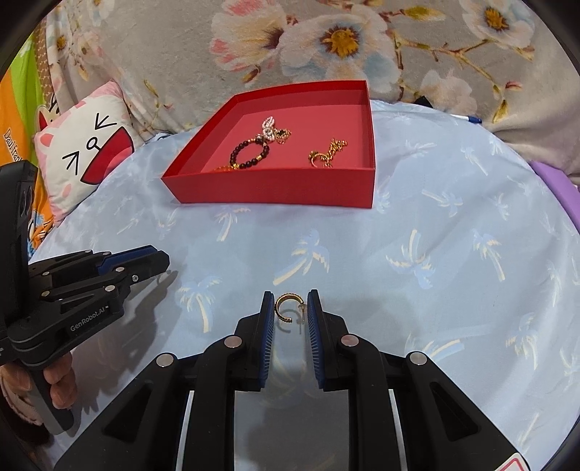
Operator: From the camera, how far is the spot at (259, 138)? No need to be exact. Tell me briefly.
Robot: Roughly 305 millimeters.
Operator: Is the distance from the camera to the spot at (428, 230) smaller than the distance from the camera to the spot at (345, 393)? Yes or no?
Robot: No
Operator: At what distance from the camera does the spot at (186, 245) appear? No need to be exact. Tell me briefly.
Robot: Around 213 millimeters.
